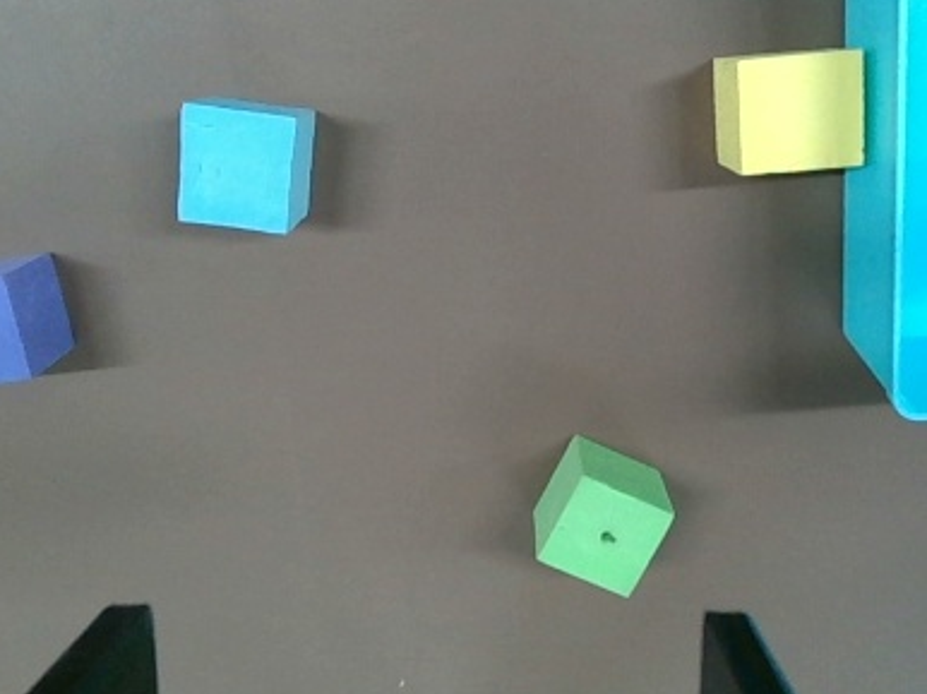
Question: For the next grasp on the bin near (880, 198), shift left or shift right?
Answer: right

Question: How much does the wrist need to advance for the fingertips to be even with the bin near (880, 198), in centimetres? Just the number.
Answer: 32.1

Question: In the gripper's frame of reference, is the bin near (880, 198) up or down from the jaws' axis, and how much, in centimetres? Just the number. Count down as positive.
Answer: -7.2

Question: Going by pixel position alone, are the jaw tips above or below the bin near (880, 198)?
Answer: below

